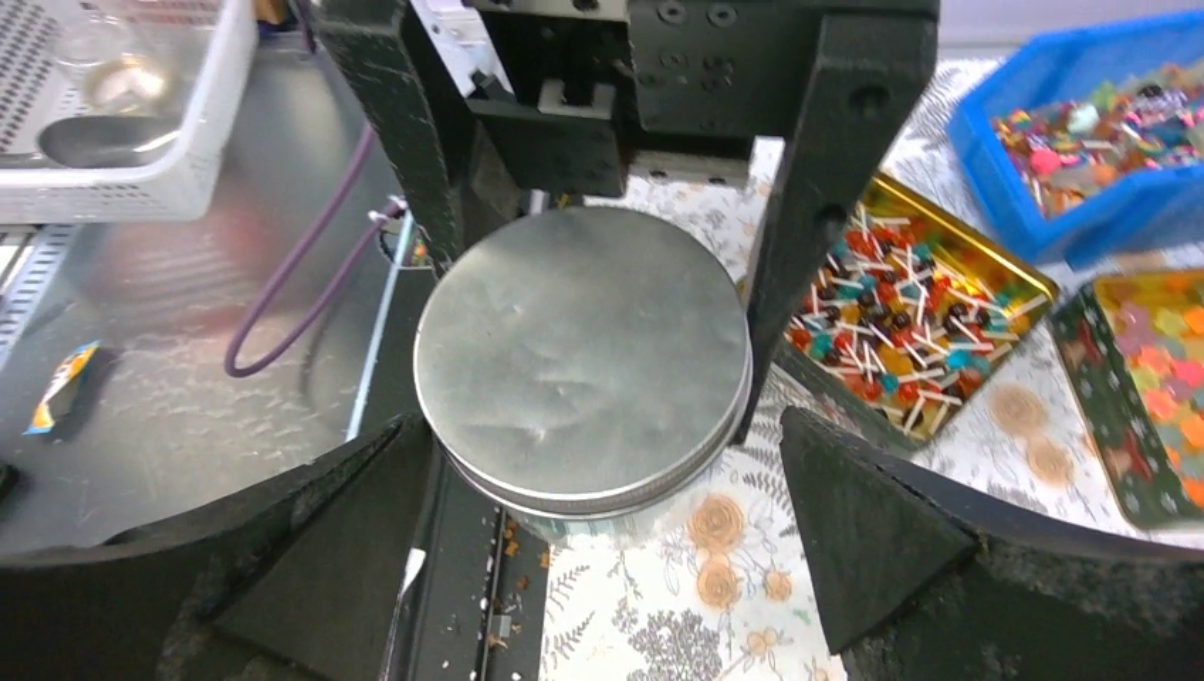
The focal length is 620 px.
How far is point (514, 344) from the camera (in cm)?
14.9
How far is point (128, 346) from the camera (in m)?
0.537
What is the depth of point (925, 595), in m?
0.081
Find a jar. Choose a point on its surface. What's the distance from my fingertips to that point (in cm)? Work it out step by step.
Where the fingertips would meet: at (604, 423), depth ~ 14.9 cm
Jar: at (582, 351), depth ~ 14.7 cm
Forward = object depth - fingertip depth = 14.7 - 14.9 = -0.2 cm
Right of the fingertips ~ -0.5 cm
Down from the fingertips ~ -1.7 cm
Distance = sqrt(forward**2 + right**2 + down**2) = sqrt((-0.2)**2 + (-0.5)**2 + (-1.7)**2) = 1.8 cm
